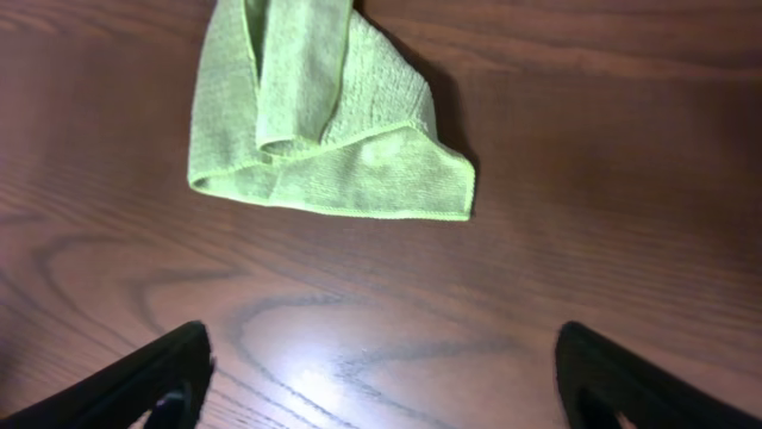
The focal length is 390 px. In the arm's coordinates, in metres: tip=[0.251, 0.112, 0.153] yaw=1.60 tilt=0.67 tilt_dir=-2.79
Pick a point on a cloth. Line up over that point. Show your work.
Cloth: pixel (313, 125)
Spot straight below the gripper: (441, 316)
Gap right in the picture ≈ -0.080 m
Gap up in the picture ≈ 0.127 m
Picture right, in the arm's axes = (cos(yaw), sin(yaw)) = (cos(1.60), sin(1.60)) = (-0.029, 1.000)
Picture up, in the arm's axes = (-sin(yaw), cos(yaw)) = (-1.000, -0.029)
Move = gap right × picture right + gap up × picture up = -0.080 × (-0.029, 1.000) + 0.127 × (-1.000, -0.029) = (-0.125, -0.084) m
Target = tip + move = (0.251, 0.112) + (-0.125, -0.084) = (0.126, 0.028) m
Length of the move = √((-0.125)² + (-0.084)²) = 0.151 m
Lined up before moving (within 0.02 m)? 0.151 ≥ 0.02, so no
